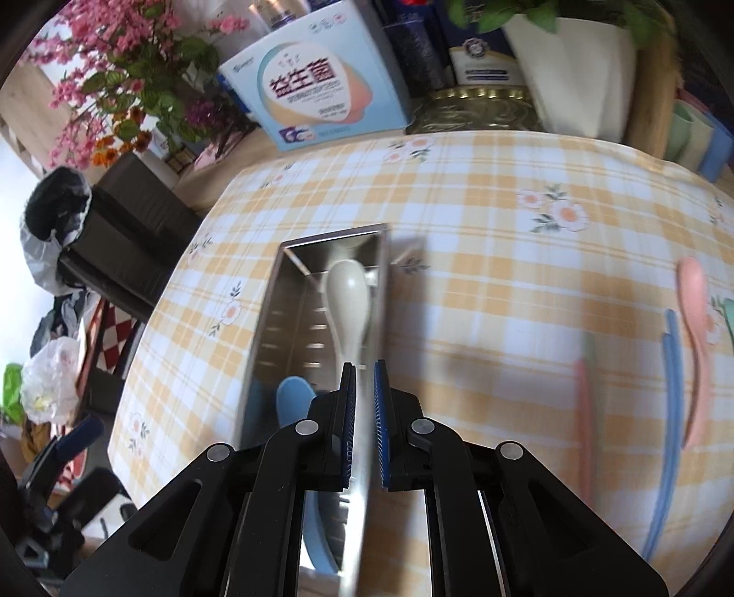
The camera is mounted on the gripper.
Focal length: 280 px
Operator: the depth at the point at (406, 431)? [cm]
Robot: The camera is 7.8cm from the point at (406, 431).
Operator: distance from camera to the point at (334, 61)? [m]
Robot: It's 0.300m away.
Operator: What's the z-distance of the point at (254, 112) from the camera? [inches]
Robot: The depth is 16.5in.
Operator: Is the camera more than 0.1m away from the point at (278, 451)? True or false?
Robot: False
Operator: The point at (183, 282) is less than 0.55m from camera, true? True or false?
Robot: True
